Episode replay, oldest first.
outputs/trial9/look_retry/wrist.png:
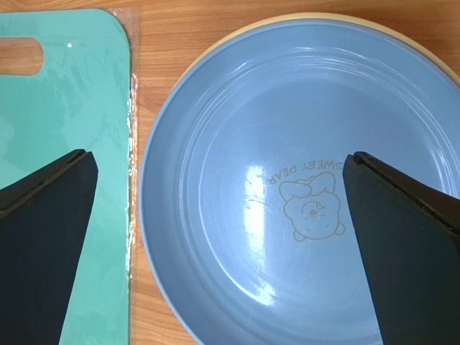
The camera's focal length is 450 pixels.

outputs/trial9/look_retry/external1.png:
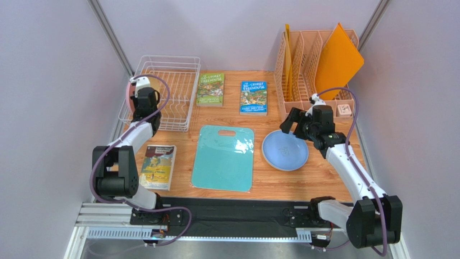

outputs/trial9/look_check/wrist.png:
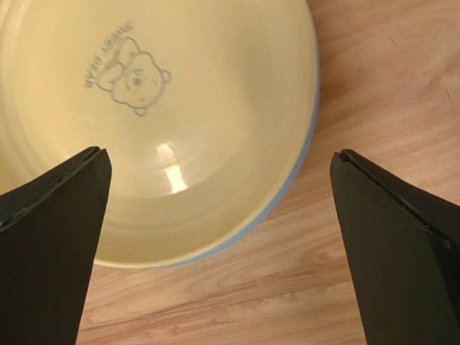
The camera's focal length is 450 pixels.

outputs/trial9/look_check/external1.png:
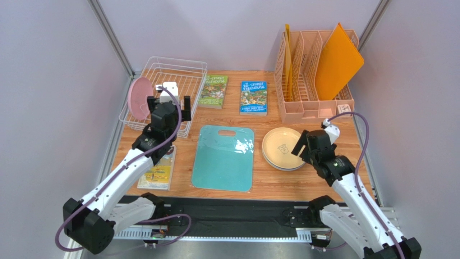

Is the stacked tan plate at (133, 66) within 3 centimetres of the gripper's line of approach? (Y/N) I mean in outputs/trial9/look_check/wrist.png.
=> N
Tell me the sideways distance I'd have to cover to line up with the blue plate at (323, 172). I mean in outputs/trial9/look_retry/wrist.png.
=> Relative to the jaws, the side-to-side position of the blue plate at (323, 172) is 6.0 centimetres to the right.
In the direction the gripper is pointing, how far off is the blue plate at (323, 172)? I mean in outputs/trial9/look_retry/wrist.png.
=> The forward offset of the blue plate at (323, 172) from the gripper's fingertips along the approach axis is 5.3 centimetres.
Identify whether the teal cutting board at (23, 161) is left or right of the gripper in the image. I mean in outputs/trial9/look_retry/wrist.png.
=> The side of the gripper that the teal cutting board at (23, 161) is on is the left.
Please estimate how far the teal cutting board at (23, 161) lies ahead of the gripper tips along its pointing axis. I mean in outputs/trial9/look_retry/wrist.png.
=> Projected onto the approach axis, the distance from the fingertips to the teal cutting board at (23, 161) comes to 12.1 centimetres.
